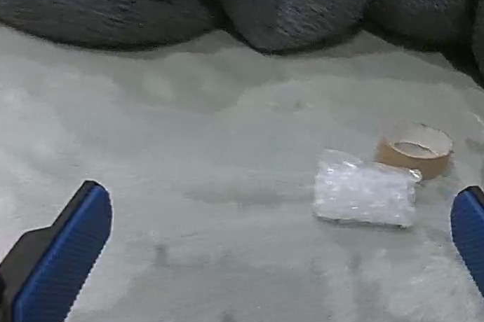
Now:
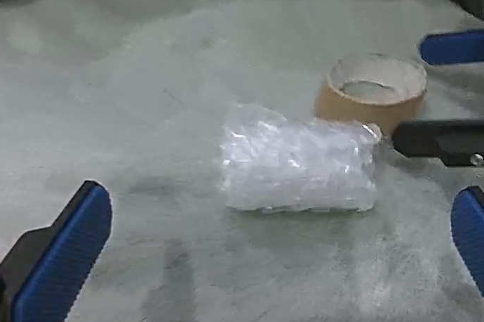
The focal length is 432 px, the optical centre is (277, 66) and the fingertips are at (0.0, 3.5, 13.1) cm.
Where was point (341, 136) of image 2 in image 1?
[396, 175]
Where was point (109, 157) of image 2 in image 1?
[232, 180]
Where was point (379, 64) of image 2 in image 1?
[422, 131]
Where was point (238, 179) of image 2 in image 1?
[330, 197]
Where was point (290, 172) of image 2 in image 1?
[363, 195]
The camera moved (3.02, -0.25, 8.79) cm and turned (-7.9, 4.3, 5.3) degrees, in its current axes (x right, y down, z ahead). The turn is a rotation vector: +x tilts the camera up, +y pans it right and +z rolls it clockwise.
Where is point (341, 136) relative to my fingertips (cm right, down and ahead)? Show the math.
In image 1: (396, 175)
Lens distortion: too large to triangulate
Estimated depth ≈ 16.3 cm
Right of the camera = (x - centre x) · depth / focal length = (341 - 277) · 16.3 / 432 = 2.4 cm
Down from the camera = (y - centre y) · depth / focal length = (136 - 66) · 16.3 / 432 = 2.6 cm
From the fingertips = (right, down, depth) - fingertips = (2.4, 2.6, 16.3) - (0.0, 3.5, 13.1) = (2.4, -0.9, 3.2) cm
Would closing now pinch that exact spot? no
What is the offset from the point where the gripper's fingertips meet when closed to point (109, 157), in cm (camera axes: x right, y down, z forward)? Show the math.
In image 1: (232, 180)
Lens distortion: too large to triangulate
Estimated depth ≈ 17.0 cm
Right of the camera ≈ -7.1 cm
Down from the camera ≈ 3.8 cm
From the fingertips = (right, down, depth) - fingertips = (-7.1, 3.8, 17.0) - (0.0, 3.5, 13.1) = (-7.1, 0.3, 3.9) cm
Would closing now pinch that exact spot? no
